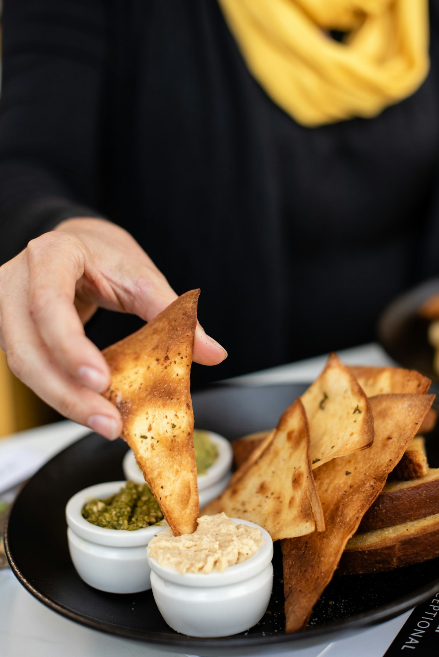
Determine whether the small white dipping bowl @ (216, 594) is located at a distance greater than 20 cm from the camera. Yes.
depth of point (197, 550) 44.3 cm.
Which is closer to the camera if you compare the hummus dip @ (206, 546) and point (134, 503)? The hummus dip @ (206, 546).
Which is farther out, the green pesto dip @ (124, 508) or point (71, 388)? The green pesto dip @ (124, 508).
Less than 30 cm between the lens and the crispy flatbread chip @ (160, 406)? No.
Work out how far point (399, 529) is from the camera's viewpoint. 46.9 cm.
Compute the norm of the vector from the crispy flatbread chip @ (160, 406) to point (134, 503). 7.8 cm.
